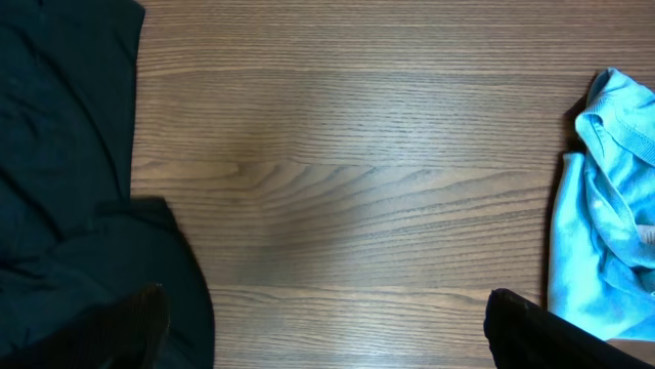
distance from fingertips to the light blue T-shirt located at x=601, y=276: 0.344 metres
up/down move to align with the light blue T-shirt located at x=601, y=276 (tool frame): Down 0.144 metres
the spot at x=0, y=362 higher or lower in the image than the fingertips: Lower
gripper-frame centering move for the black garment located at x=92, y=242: Left 0.227 metres / down 0.116 metres
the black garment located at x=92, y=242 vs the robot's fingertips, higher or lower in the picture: Higher
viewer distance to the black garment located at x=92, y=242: 0.316 metres
